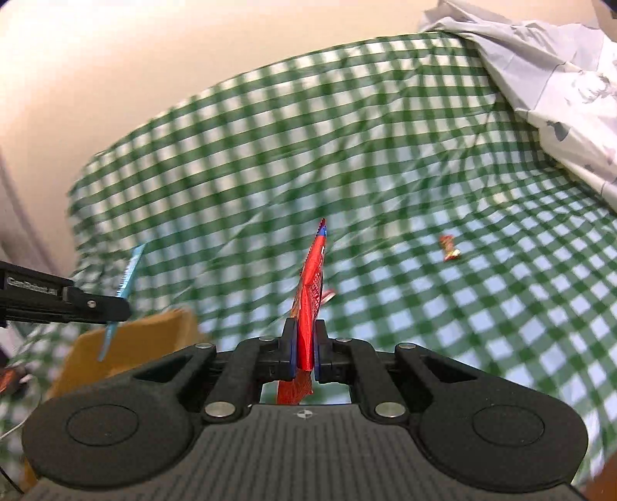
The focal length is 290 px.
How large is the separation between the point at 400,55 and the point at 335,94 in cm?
20.4

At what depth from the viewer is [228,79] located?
0.560 metres

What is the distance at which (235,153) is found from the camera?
59.8 cm

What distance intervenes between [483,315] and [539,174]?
529 mm

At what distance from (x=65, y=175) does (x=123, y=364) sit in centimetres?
71.0

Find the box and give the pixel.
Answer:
(150, 335)

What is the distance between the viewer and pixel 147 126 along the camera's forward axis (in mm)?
576

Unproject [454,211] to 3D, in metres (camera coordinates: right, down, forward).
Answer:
(0.335, -0.104, 0.586)

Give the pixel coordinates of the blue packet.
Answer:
(128, 269)

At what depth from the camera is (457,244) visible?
1.673 ft

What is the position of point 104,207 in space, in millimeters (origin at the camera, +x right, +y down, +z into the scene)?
(-528, -133, 616)

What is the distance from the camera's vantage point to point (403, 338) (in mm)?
394

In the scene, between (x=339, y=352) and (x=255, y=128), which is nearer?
(x=339, y=352)

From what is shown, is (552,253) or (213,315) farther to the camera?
(213,315)

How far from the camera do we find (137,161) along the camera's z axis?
1.947 feet

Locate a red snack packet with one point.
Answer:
(310, 285)

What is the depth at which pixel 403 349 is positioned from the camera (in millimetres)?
89

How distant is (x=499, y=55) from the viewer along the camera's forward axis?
478 mm

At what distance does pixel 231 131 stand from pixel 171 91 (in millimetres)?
259

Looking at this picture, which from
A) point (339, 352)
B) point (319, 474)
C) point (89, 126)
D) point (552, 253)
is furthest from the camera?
point (89, 126)
